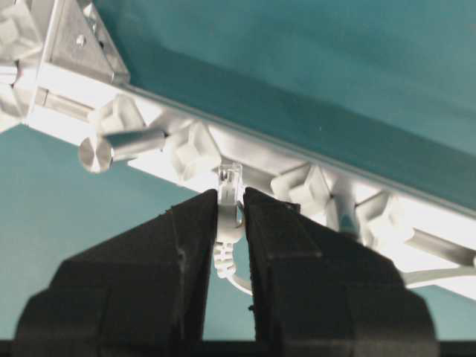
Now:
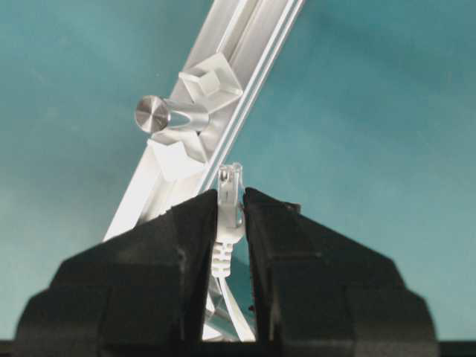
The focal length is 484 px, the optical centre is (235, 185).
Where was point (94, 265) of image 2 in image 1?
on the gripper
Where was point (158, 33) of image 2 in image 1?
out of view
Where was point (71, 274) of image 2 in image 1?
on the gripper
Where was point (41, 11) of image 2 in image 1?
out of view
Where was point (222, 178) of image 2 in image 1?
moved
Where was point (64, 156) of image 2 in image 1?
out of view
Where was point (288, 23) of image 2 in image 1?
out of view
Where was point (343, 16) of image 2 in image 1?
out of view
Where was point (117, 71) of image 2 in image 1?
out of view
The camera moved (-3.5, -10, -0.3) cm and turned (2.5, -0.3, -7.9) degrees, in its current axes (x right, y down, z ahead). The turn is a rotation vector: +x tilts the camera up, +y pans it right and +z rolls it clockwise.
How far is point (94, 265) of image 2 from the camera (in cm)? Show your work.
In image 1: it moves with the camera, so can't triangulate
Depth by eye ≈ 8.3 cm
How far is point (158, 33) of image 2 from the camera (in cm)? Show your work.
In image 1: out of view, so can't triangulate
Depth by eye ≈ 23.6 cm
